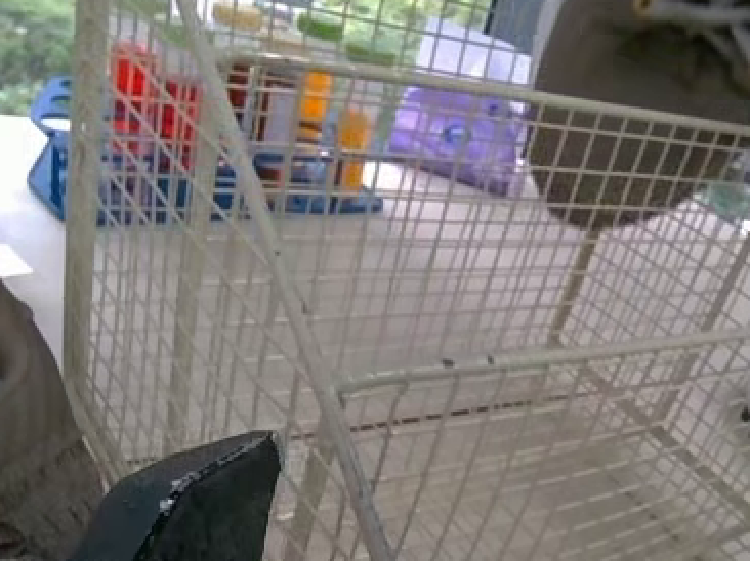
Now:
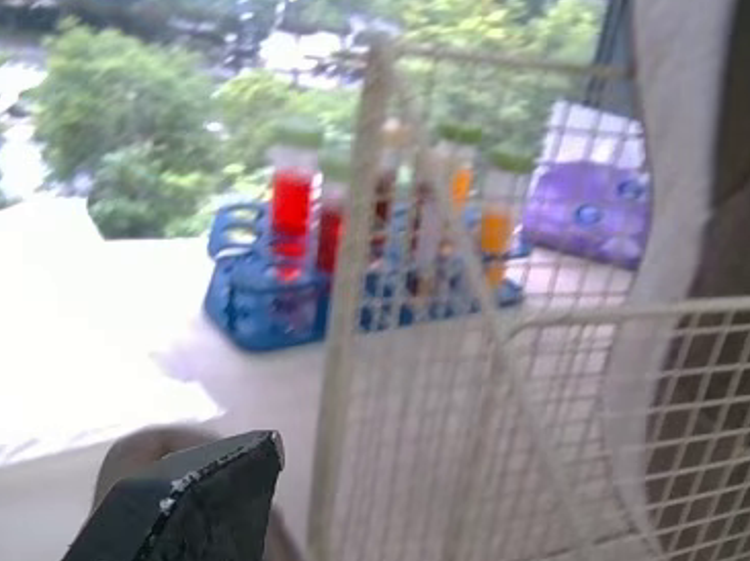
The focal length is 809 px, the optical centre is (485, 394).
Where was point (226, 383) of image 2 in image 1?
[38, 249]
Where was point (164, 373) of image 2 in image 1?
out of view
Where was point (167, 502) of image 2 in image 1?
on the gripper
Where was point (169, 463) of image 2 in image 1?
on the gripper
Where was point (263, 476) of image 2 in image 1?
on the gripper
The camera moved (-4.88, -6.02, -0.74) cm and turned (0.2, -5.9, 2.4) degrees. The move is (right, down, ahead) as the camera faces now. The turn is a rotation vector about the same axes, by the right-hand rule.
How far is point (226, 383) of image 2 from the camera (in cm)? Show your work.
In image 1: (38, 249)
Lens distortion: small
Corrected for the turn = (38, 249) rotated by (-0.2, 5.9, -2.4) degrees = (136, 275)
Parallax in y = 275 - 383 = -108 px
Pixels from centre = 275 - 394 = -119 px
Depth = (focal length * move down - pixels from centre * move ahead) / parallax = (809 * (-6.02) - (-119) * (-0.74)) / (-108) = (-4870.18 - 88.06) / (-108) = -4958.24 / (-108) = 45.9 cm
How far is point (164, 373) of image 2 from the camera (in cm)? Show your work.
In image 1: out of view, so can't triangulate
Depth by eye ~ 44.3 cm
